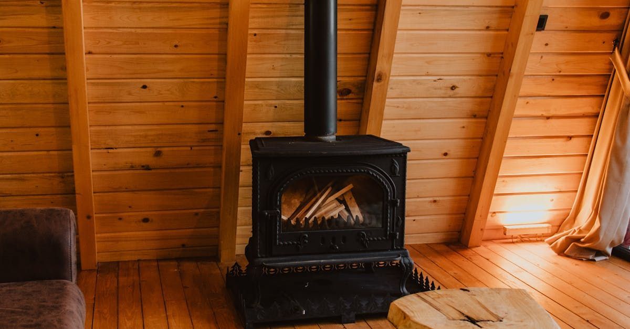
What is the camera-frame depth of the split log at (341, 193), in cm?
293.9
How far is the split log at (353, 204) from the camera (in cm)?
294.9
